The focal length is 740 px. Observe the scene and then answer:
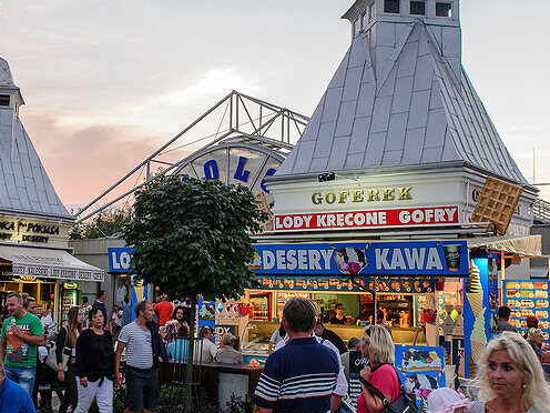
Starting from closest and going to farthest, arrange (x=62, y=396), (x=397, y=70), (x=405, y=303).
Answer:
(x=62, y=396), (x=405, y=303), (x=397, y=70)

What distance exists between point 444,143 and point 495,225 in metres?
2.46

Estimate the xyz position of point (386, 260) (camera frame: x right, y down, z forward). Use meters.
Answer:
(2.28, 1.11, 15.66)

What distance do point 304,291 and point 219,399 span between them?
275 inches

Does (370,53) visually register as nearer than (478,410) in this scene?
No

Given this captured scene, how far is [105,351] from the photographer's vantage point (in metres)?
8.62

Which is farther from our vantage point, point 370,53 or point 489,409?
point 370,53

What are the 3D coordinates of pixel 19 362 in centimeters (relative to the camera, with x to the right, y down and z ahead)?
(-326, 199, 922)

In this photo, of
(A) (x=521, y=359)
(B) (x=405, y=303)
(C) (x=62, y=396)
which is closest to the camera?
(A) (x=521, y=359)

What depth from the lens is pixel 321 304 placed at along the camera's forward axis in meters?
18.1

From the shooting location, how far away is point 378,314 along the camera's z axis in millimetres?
17154

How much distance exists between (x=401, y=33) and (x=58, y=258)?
1586cm

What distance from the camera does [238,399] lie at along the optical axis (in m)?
10.6

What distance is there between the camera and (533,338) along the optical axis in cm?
1179

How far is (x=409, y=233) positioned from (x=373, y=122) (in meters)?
3.98

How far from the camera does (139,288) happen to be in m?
19.6

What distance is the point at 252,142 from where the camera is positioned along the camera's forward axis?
27712mm

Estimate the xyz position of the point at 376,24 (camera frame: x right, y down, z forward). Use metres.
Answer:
(3.01, -5.45, 22.53)

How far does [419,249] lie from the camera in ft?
50.2

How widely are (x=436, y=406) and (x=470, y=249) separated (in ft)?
39.3

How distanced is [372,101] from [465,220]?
5.08m

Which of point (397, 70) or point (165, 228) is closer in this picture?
point (165, 228)

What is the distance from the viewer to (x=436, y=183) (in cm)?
1894
